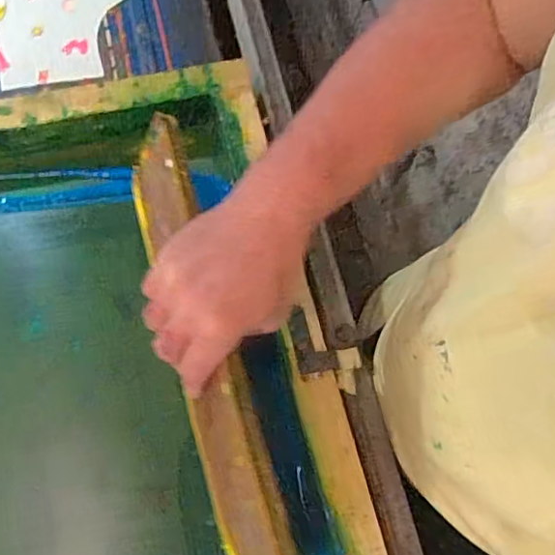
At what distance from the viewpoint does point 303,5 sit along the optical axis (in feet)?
5.307

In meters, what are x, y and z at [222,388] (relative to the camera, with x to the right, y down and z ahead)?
(-0.041, 0.081, 0.385)

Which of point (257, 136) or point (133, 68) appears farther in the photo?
point (133, 68)

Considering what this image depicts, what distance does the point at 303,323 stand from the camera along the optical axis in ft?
1.540

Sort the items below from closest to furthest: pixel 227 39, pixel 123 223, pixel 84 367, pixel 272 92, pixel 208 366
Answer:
pixel 208 366 → pixel 84 367 → pixel 123 223 → pixel 272 92 → pixel 227 39

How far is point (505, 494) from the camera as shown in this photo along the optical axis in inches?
14.13

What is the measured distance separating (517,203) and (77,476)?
1.289 feet

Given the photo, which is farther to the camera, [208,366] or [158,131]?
[158,131]

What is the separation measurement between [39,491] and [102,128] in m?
0.366

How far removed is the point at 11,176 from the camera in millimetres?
555

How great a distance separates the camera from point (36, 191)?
551 mm

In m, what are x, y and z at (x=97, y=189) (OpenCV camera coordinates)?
(-0.189, -0.089, 0.560)

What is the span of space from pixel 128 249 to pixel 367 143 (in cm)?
25.7

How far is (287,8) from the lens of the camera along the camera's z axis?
1.633m

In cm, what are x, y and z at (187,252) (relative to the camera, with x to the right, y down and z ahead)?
(-6.6, -1.6, 38.7)

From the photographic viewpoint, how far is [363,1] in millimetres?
1471

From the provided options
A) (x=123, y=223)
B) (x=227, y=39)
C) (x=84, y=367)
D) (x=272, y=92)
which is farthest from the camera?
(x=227, y=39)

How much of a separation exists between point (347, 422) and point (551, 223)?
0.733 feet

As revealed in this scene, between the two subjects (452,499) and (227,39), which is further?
(227,39)

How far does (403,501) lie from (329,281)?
207 mm

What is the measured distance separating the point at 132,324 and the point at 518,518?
34.3cm

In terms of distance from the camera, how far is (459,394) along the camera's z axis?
389mm

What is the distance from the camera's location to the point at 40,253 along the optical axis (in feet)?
1.722
